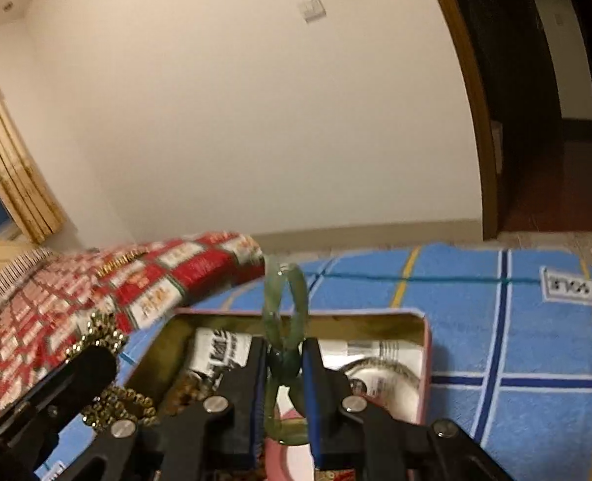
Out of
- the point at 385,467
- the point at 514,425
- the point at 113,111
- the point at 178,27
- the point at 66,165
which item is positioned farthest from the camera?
the point at 66,165

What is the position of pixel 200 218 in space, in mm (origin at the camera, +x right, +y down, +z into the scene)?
(-575, -142, 1758)

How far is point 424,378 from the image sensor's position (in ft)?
0.381

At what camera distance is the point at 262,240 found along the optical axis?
5.459 ft

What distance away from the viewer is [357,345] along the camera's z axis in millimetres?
188

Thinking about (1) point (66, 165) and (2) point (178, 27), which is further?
(1) point (66, 165)

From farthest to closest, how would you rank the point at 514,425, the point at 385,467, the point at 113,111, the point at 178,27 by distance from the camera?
the point at 113,111 → the point at 178,27 → the point at 514,425 → the point at 385,467

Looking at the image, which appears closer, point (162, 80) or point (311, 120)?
point (311, 120)

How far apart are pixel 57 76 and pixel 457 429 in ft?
8.460

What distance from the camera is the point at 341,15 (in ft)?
2.809

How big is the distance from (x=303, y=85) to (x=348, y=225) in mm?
665

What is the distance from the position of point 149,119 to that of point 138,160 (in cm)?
32.9

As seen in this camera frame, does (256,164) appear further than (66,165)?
No

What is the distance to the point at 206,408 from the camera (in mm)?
73

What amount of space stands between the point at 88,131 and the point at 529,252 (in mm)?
2333

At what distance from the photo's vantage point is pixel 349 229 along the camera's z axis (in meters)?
1.409

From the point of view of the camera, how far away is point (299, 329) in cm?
11.6

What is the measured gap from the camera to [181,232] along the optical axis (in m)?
1.915

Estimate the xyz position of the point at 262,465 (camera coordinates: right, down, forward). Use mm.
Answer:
(-18, 133, 141)

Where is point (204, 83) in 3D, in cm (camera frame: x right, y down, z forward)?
(-40.6, -73.4, 121.0)

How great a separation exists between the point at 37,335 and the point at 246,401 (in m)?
0.733

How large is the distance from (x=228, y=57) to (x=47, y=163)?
1.642m

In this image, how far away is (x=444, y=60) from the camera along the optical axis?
82.0 cm
